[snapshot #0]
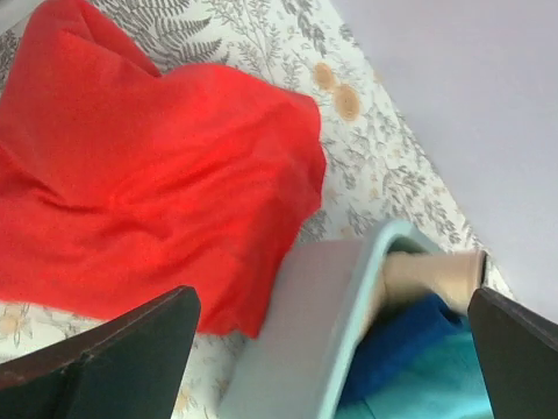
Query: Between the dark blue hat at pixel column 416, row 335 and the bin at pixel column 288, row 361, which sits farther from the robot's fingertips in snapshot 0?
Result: bin
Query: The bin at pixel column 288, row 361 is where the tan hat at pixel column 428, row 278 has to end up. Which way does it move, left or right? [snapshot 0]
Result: left
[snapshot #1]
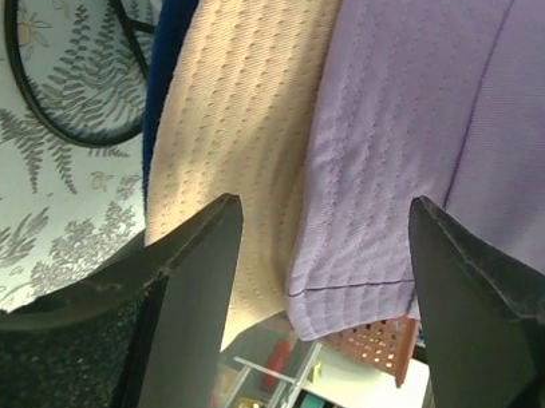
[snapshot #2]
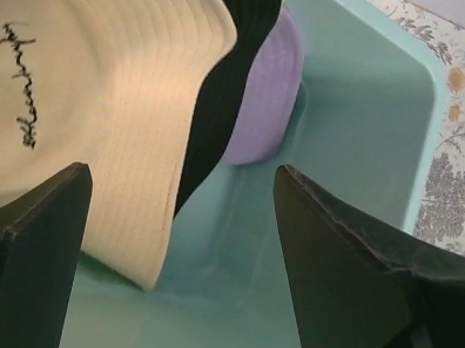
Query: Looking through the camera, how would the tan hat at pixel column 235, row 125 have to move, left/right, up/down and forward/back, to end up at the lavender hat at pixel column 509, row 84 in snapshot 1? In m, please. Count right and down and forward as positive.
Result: [0.089, -0.014, 0.021]
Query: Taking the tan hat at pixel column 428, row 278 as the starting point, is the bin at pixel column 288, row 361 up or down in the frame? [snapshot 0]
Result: down
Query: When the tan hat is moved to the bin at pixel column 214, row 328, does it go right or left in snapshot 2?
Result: right
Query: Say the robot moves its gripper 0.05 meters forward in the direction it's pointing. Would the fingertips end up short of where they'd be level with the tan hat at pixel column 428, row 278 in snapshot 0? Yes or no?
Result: Yes
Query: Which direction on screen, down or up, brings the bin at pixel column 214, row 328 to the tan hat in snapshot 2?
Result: up
